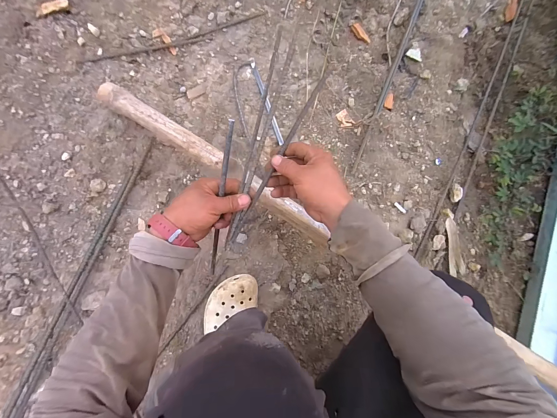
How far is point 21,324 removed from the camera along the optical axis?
508mm

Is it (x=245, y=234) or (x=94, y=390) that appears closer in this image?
(x=94, y=390)

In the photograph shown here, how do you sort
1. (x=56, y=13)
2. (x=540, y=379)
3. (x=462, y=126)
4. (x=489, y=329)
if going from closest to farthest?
(x=489, y=329)
(x=540, y=379)
(x=56, y=13)
(x=462, y=126)

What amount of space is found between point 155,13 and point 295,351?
2.912 ft

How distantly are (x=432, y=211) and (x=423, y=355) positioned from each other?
0.511 m

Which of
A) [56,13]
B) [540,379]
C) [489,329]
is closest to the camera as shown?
[489,329]

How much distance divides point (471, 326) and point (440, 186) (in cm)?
55.0

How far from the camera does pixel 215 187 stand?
1.245 feet

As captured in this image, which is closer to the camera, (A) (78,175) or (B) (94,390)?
(B) (94,390)

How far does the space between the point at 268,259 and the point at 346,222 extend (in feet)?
1.091

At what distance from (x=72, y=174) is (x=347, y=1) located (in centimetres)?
86.6

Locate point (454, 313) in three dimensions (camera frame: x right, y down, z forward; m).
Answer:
(0.187, 0.110, 0.272)

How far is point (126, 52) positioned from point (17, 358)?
2.217ft

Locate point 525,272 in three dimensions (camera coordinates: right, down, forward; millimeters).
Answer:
(632, 163, 658)

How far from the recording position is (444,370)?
0.855 feet

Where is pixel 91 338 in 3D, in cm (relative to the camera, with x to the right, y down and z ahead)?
(-21.2, 14.6, 29.1)

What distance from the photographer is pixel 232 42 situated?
0.668 metres

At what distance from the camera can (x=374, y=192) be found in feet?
2.254

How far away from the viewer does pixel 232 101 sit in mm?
643

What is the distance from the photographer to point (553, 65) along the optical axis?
29.04 inches

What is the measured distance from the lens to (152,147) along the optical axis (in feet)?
1.975

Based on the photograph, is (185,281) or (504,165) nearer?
(185,281)

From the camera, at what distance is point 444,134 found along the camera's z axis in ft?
2.494
